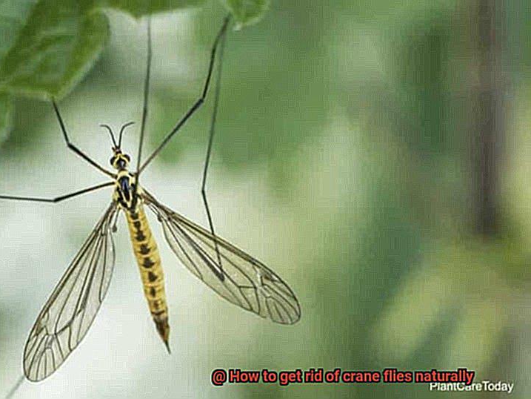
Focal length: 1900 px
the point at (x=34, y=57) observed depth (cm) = 12
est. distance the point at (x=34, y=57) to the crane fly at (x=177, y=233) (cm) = 4
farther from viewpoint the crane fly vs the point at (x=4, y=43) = crane fly
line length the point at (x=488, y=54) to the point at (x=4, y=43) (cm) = 4
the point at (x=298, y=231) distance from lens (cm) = 19
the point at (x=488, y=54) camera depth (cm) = 14
